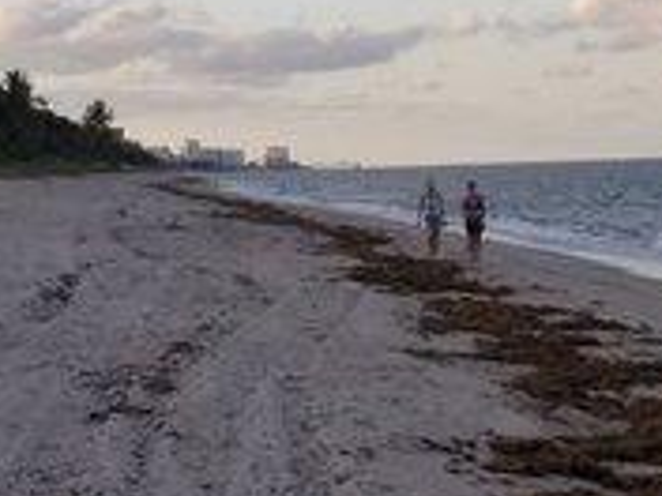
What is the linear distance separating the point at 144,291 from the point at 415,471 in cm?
1649

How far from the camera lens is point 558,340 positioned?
25.5 m

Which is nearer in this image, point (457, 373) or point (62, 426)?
point (62, 426)

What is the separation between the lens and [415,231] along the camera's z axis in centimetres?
6795

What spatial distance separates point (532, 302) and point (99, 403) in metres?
18.1

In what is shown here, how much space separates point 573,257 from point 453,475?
1578 inches

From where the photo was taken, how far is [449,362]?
2219 centimetres

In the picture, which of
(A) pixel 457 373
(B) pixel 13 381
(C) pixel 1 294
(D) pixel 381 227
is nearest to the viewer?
(B) pixel 13 381

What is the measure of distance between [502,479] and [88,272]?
65.5 feet

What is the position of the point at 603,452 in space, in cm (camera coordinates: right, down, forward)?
(216, 162, 1517)

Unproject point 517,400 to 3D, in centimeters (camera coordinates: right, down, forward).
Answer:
(185, 150, 1893)

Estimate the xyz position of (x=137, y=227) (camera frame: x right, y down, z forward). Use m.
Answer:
(-5.67, -0.61, 55.72)

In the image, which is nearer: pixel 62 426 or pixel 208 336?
pixel 62 426

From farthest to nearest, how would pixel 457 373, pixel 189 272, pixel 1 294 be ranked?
pixel 189 272
pixel 1 294
pixel 457 373

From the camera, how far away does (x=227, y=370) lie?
754 inches

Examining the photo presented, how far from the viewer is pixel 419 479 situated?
13.1 metres

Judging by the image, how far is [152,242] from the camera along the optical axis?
1851 inches

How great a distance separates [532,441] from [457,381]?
15.1 feet

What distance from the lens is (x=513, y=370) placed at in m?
22.1

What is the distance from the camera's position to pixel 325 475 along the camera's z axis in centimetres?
1290

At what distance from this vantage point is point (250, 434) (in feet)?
48.3

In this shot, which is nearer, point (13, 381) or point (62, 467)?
point (62, 467)

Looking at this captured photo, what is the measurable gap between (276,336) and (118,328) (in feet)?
6.53
